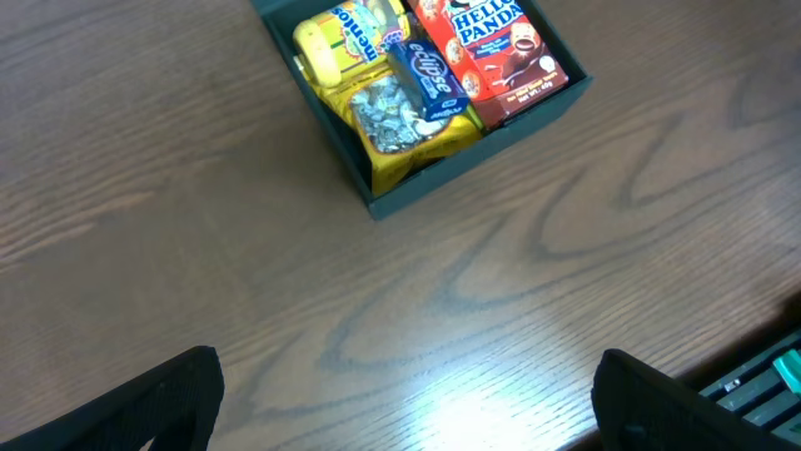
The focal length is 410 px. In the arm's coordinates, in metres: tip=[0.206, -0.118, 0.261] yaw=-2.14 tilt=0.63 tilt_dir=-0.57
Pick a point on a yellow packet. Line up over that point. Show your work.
Yellow packet: pixel (407, 142)
Where the gripper would land: (401, 318)
Error right in the picture ≈ 0.003 m
Error up in the picture ≈ 0.147 m
Picture right, in the arm's axes = (cos(yaw), sin(yaw)) = (cos(-2.14), sin(-2.14)) = (-0.539, -0.842)
Picture up, in the arm's axes = (-sin(yaw), cos(yaw)) = (0.842, -0.539)
Move = error right * picture right + error up * picture up = 0.003 * (-0.539, -0.842) + 0.147 * (0.842, -0.539) = (0.122, -0.082) m
Goal = tip + move = (0.206, -0.118) + (0.122, -0.082) = (0.328, -0.200) m
Distance to move = sqrt(0.122^2 + (-0.082)^2) = 0.147 m
Lined up already (within 0.02 m)? 0.147 >= 0.02, so no
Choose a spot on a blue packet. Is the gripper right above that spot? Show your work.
Blue packet: pixel (429, 82)
Where the gripper would land: (401, 318)
Error right in the picture ≈ 0.021 m
Error up in the picture ≈ 0.192 m
Picture right, in the arm's axes = (cos(yaw), sin(yaw)) = (cos(-2.14), sin(-2.14)) = (-0.539, -0.842)
Picture up, in the arm's axes = (-sin(yaw), cos(yaw)) = (0.842, -0.539)
Move = error right * picture right + error up * picture up = 0.021 * (-0.539, -0.842) + 0.192 * (0.842, -0.539) = (0.150, -0.121) m
Goal = tip + move = (0.206, -0.118) + (0.150, -0.121) = (0.356, -0.239) m
Distance to move = sqrt(0.150^2 + (-0.121)^2) = 0.193 m
Lined up (within 0.02 m)? 0.193 >= 0.02, so no
